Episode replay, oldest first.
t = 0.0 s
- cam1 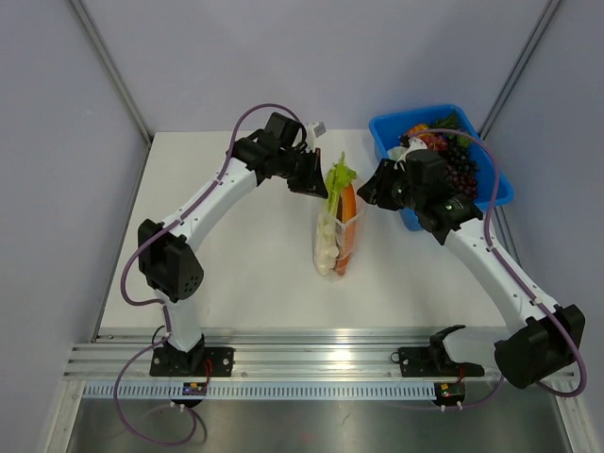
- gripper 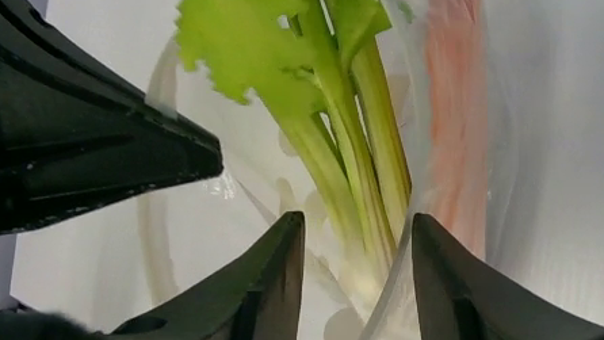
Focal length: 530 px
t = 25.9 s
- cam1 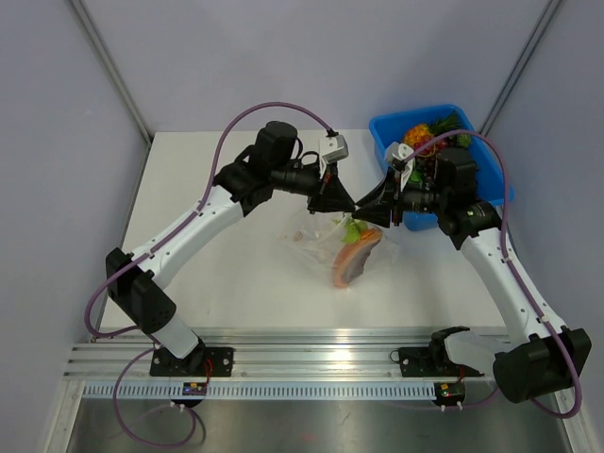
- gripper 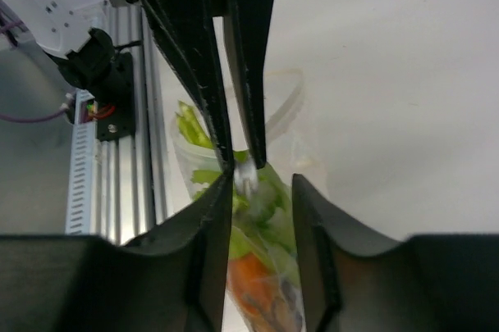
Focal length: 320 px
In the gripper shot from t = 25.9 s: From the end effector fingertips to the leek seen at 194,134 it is 4.6 cm.
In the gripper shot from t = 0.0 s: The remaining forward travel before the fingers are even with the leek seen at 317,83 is 5.1 cm.
